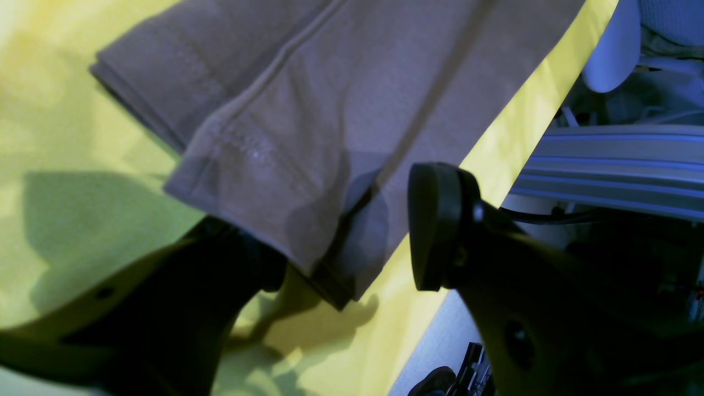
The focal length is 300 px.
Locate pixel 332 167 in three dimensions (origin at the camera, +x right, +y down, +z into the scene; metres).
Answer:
(-0.011, -0.015, 0.132)

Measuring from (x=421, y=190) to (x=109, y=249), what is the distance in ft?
0.366

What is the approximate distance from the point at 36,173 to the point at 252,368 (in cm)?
11.3

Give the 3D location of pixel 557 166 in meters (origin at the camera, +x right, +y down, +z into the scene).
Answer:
(0.209, -0.036, 0.311)

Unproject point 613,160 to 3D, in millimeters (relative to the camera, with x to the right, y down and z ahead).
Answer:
(239, -38, 276)

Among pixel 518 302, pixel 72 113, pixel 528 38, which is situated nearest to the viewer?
pixel 518 302

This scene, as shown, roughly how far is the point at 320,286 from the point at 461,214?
85 mm

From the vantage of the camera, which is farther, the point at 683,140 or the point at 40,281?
the point at 683,140

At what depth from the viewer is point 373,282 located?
0.560 ft

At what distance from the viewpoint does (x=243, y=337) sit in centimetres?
13.6

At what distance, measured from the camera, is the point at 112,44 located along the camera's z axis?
0.302 ft

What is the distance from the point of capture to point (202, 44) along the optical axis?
105 mm

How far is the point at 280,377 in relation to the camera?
0.150m

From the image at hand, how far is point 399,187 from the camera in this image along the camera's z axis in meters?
0.163

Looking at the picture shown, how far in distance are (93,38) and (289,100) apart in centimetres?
6.3

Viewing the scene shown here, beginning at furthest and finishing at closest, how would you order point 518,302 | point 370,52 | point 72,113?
point 370,52, point 72,113, point 518,302

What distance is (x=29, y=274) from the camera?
0.313 feet

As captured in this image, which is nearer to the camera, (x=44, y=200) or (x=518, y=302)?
(x=518, y=302)

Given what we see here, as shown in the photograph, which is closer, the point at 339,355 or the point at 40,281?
the point at 40,281

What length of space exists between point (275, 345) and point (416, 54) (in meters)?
0.161

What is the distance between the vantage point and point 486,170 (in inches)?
8.33

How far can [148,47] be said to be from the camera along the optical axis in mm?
97

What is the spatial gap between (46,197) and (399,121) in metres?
0.140
